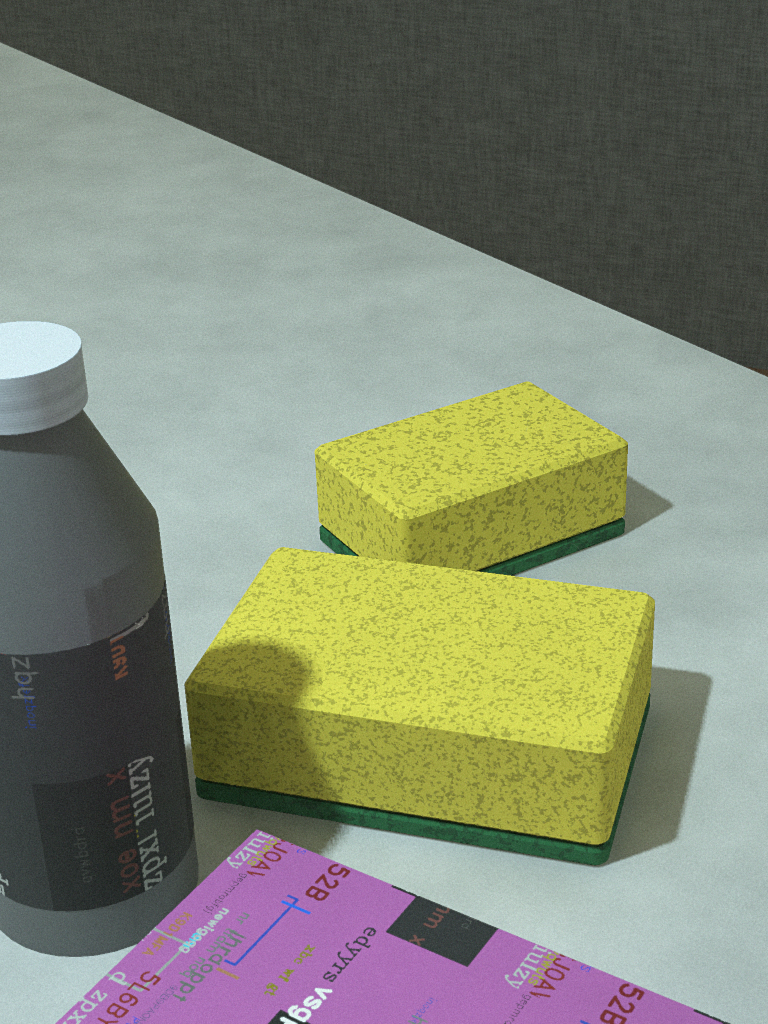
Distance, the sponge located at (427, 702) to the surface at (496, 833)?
Approximately 3.9 centimeters.
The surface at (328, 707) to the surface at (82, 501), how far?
I get 10.2 centimeters.
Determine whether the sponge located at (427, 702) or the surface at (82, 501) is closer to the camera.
The surface at (82, 501) is closer to the camera.
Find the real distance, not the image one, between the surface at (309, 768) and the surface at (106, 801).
Approximately 7.0 centimeters.
